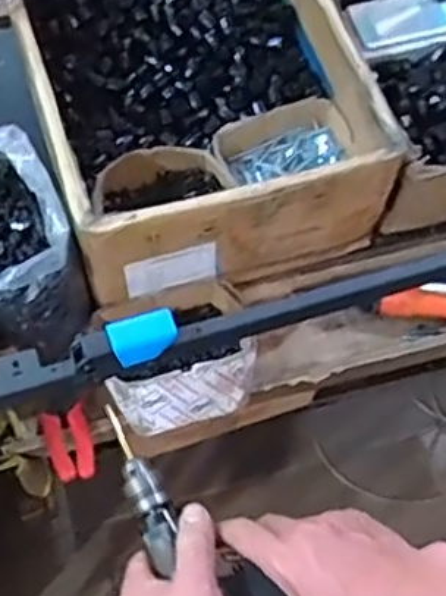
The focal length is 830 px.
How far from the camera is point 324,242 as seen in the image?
0.940 m

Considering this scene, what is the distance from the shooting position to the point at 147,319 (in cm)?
66.6

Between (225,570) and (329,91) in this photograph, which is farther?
(329,91)

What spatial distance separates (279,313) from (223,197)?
0.133 m

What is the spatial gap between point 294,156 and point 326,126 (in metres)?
0.052

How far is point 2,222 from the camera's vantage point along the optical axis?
2.758 ft

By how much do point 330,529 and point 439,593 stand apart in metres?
0.084

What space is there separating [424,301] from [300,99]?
290mm

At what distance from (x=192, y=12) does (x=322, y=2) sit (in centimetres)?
19.7

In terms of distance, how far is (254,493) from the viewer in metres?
1.654

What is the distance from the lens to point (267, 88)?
104.2 cm

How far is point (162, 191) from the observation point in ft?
3.262

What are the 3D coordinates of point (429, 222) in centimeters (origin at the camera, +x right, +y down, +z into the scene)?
(24.4, -8.9, 100.7)

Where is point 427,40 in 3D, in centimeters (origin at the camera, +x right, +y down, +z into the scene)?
(25.7, -32.5, 107.8)

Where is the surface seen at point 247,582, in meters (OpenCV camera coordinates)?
(0.018, 0.215, 0.621)

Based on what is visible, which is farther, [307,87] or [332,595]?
[307,87]

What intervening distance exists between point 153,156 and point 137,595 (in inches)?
21.26

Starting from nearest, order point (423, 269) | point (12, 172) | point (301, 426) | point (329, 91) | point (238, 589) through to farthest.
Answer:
point (238, 589)
point (423, 269)
point (12, 172)
point (329, 91)
point (301, 426)

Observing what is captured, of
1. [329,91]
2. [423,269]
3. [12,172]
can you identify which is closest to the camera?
[423,269]

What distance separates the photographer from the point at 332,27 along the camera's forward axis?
3.128ft

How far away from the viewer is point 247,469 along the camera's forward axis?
1645mm

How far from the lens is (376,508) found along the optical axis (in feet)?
5.259

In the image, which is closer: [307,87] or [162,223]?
[162,223]
